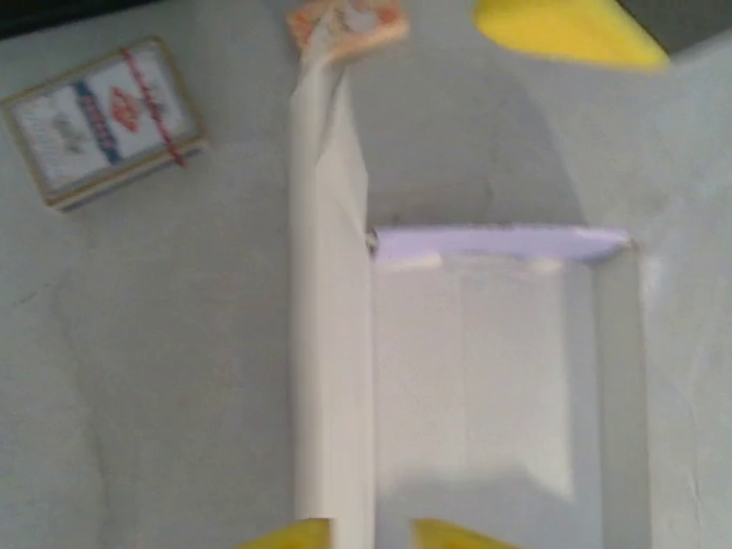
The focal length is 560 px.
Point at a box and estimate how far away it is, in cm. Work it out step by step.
Pixel: (468, 374)
Edge pixels: (293, 372), (643, 358)
Size in the image = sqrt((643 - 293)^2 + (372 - 358)^2) = 350 px
True size ≈ 19.6 cm
Depth = focal length * true size / size in the image = 560 * 19.6 / 350 = 31.4 cm
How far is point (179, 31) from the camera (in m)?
0.300
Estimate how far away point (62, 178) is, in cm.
27.6
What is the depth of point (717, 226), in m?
0.316
